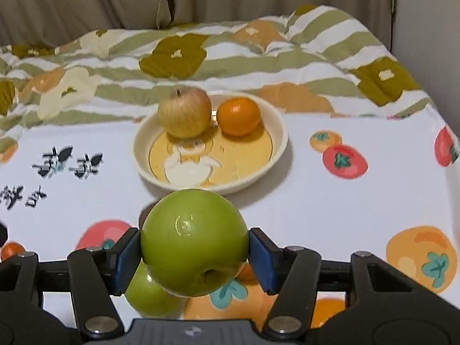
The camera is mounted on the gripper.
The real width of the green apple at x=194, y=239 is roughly 4.5 cm.
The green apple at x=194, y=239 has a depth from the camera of 11.8 cm.
